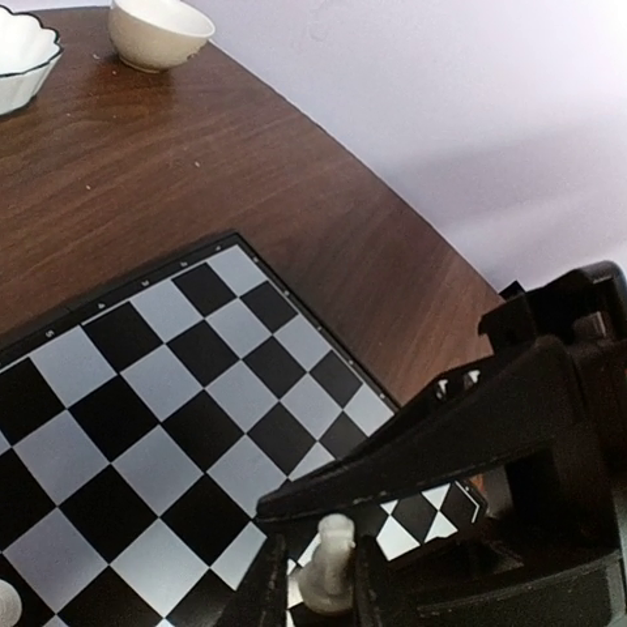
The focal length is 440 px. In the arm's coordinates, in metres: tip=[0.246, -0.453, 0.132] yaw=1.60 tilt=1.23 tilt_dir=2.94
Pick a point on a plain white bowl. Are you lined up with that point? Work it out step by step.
Plain white bowl: at (156, 33)
Spot straight below the gripper: (322, 554)
Error right in the image ≈ -0.154 m
Error up in the image ≈ 0.402 m
Image right, in the arm's axes = (cos(yaw), sin(yaw)) = (cos(1.60), sin(1.60)) = (-0.029, 1.000)
Image up, in the arm's axes = (-sin(yaw), cos(yaw)) = (-1.000, -0.029)
Move = error right * image right + error up * image up = -0.154 * (-0.029, 1.000) + 0.402 * (-1.000, -0.029) = (-0.398, -0.166) m
Target = tip + move = (0.246, -0.453) + (-0.398, -0.166) = (-0.152, -0.619) m
Length of the move = sqrt((-0.398)^2 + (-0.166)^2) = 0.431 m
Lined up (within 0.02 m)? 0.431 >= 0.02, so no
